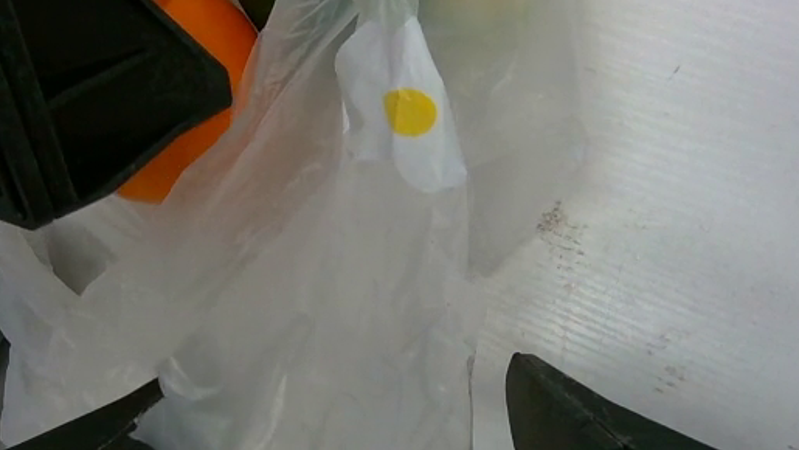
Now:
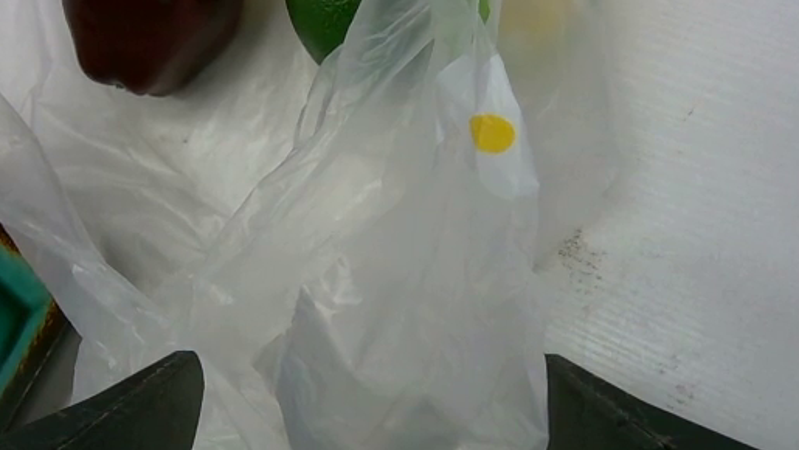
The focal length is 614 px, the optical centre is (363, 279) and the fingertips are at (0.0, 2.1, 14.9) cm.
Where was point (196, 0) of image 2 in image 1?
out of view
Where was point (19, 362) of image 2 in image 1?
out of view
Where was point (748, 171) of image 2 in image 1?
[740, 132]
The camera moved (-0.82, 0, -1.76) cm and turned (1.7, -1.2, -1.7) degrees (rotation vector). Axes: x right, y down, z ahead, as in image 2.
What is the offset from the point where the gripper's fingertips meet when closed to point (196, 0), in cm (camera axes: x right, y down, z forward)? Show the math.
In image 1: out of view, so can't triangulate
Estimated depth: about 24.8 cm
Right of the camera = (x - centre x) * depth / focal length = (196 - 363) * 24.8 / 614 = -6.7 cm
Down from the camera = (y - centre y) * depth / focal length = (0 - 279) * 24.8 / 614 = -11.3 cm
From the fingertips = (right, down, depth) - fingertips = (-6.7, -11.3, 24.8) - (0.0, 2.1, 14.9) = (-6.7, -13.4, 9.9) cm
Between the fingers? no
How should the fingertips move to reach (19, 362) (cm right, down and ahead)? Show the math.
In image 1: out of view, so can't triangulate
Estimated depth: about 28.3 cm
Right of the camera: about -16.1 cm
Down from the camera: about 3.8 cm
From the fingertips = (right, down, depth) - fingertips = (-16.1, 3.8, 28.3) - (0.0, 2.1, 14.9) = (-16.1, 1.7, 13.4) cm
Between the fingers? no
